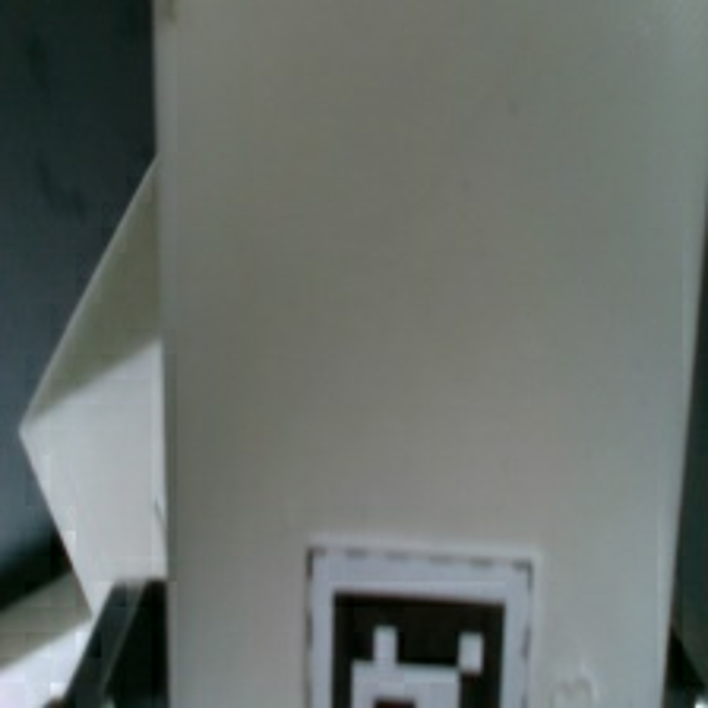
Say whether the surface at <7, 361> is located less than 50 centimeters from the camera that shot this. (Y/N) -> Y.
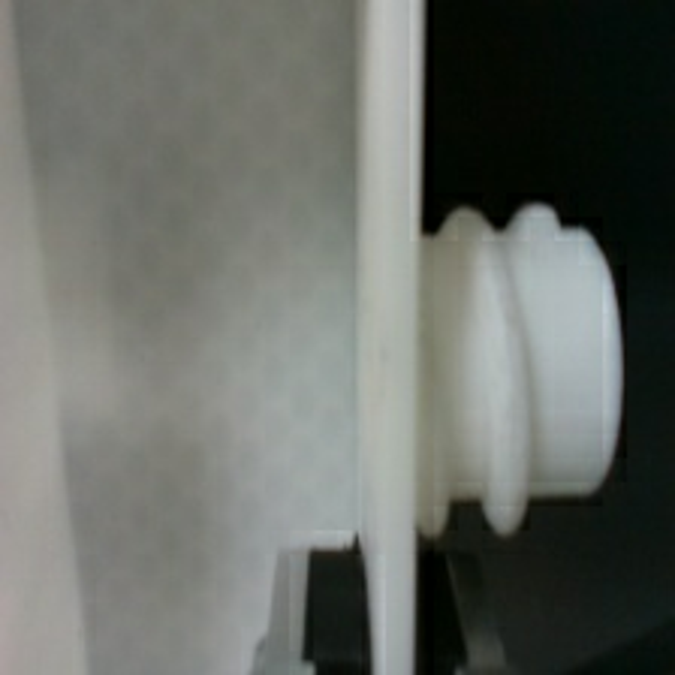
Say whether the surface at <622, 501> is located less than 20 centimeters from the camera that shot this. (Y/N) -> Y.
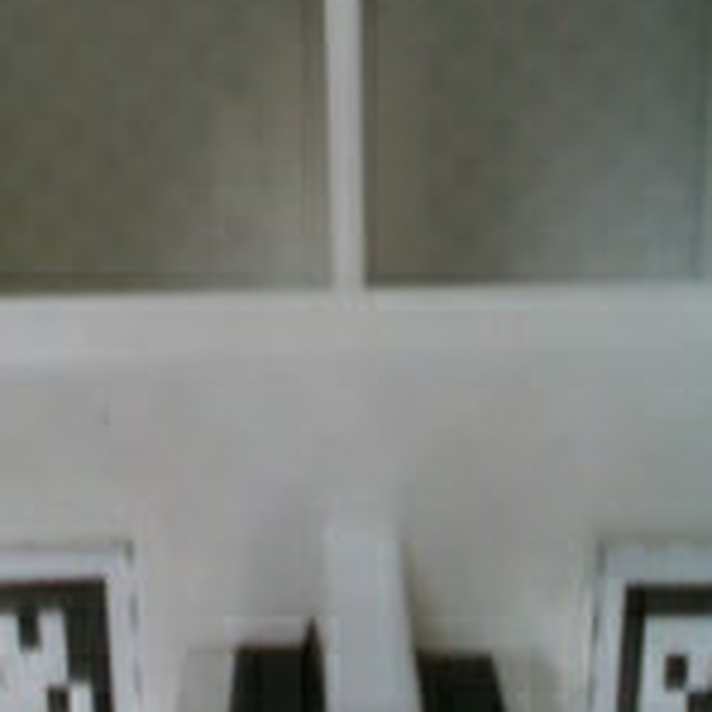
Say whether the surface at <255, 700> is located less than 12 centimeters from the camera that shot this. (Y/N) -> Y.
